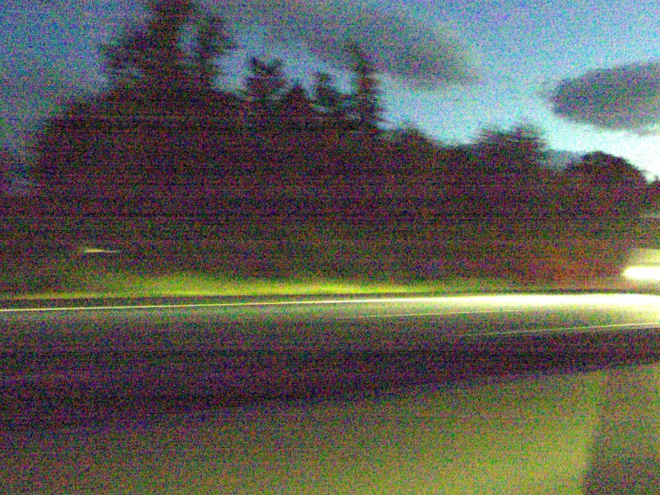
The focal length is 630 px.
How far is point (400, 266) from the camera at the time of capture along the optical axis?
31.6m

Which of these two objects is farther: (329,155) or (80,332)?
(329,155)

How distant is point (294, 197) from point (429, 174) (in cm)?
857

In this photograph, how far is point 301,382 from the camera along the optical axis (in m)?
4.43

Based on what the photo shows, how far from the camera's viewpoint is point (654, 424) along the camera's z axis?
13.1 ft

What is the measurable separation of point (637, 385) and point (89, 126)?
4698 cm

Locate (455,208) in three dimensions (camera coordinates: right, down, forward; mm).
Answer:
(9858, -2975, 50713)

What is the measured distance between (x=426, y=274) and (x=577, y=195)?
4526cm

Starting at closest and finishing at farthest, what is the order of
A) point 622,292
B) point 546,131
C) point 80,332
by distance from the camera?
point 80,332, point 622,292, point 546,131

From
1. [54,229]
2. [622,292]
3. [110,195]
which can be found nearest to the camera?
[54,229]

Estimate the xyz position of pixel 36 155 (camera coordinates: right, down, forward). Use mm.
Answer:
(-20544, -6209, 43366)

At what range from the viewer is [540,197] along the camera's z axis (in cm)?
6613

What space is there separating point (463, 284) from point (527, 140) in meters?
43.2

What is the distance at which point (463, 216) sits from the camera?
50.7 metres

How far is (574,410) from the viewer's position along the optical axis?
3.58m

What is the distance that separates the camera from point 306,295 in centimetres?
2183

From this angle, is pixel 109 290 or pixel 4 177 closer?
pixel 109 290

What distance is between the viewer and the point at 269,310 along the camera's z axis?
649 inches

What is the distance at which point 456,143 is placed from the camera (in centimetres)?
6176

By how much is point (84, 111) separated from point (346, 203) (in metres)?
19.8

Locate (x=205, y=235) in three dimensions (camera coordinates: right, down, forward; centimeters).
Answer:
(-591, -53, 2967)

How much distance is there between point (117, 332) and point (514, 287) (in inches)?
917

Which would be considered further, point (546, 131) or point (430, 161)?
point (546, 131)
